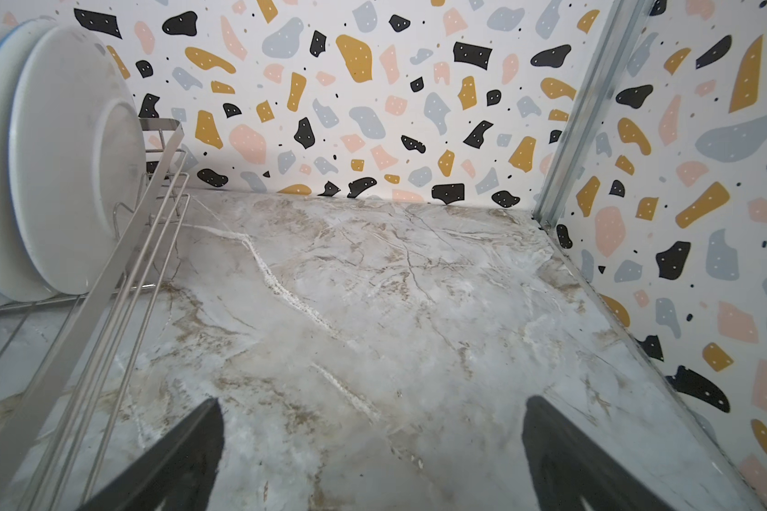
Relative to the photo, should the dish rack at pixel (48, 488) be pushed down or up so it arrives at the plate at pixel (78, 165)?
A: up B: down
A: up
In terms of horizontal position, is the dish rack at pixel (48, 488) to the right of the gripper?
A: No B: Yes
A: No
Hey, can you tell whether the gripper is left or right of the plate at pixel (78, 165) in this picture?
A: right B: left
A: right
